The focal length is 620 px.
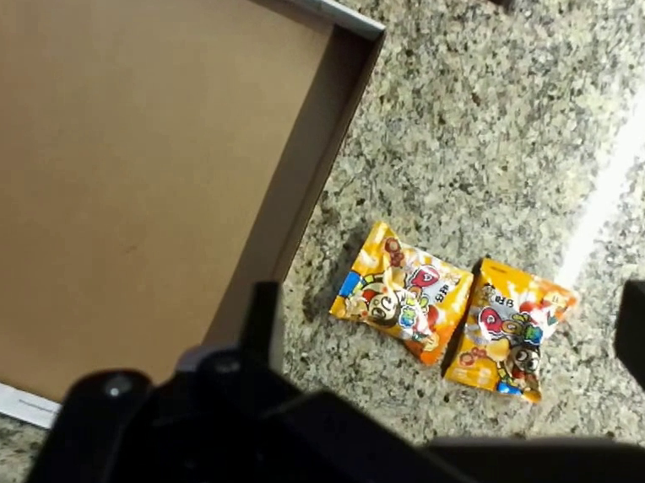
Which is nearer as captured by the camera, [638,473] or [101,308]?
[638,473]

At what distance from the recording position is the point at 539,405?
581 millimetres

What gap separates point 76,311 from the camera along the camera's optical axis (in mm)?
533

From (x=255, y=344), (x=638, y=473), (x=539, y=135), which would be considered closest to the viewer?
(x=638, y=473)

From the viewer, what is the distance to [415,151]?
0.543 meters

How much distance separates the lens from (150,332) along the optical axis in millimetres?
540

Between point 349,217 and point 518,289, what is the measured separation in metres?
0.166

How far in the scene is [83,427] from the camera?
98mm

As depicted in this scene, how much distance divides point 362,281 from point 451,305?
85 millimetres

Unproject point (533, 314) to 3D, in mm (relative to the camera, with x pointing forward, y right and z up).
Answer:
(543, 187, -65)

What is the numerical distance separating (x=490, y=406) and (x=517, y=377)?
0.137 feet

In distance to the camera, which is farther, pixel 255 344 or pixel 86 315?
pixel 86 315

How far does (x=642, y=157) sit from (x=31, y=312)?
1.825 ft

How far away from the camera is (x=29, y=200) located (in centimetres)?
51.9

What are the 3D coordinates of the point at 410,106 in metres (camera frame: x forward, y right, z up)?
(0.537, 0.077, 0.118)

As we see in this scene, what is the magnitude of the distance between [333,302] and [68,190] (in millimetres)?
242

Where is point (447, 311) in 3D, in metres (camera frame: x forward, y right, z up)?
(0.551, 0.112, -0.063)

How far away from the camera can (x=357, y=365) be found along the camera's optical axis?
562 millimetres

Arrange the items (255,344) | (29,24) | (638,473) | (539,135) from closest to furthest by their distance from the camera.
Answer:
(638,473)
(255,344)
(29,24)
(539,135)

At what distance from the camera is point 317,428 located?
9.1 cm

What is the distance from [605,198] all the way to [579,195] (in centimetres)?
2.5

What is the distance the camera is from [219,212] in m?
0.532

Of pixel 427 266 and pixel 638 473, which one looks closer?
pixel 638 473
